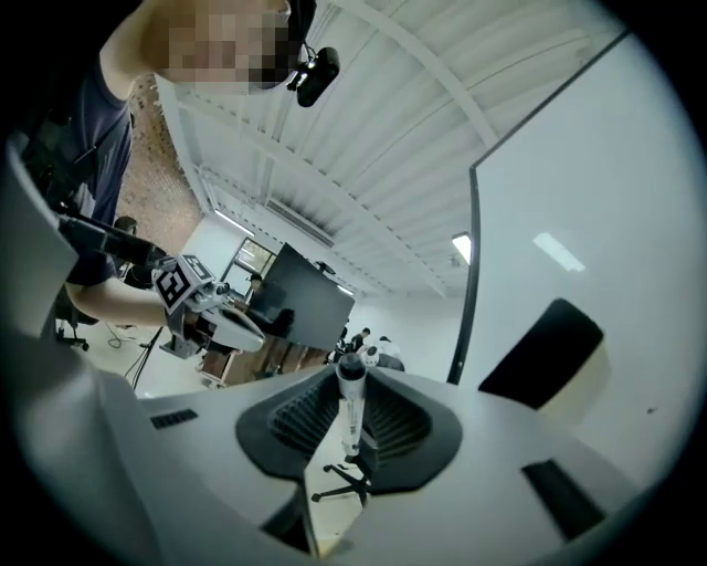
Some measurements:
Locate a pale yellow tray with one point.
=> no pale yellow tray in view
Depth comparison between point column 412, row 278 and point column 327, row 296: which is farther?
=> point column 412, row 278
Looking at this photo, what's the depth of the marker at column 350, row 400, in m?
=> approx. 0.09 m
